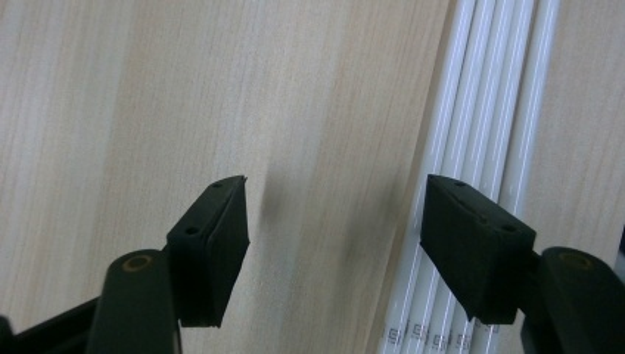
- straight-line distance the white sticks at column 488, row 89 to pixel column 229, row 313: 0.128 metres
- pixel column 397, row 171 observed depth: 0.119 metres
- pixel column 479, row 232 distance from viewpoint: 0.072 metres
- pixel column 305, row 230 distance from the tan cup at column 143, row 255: not in frame
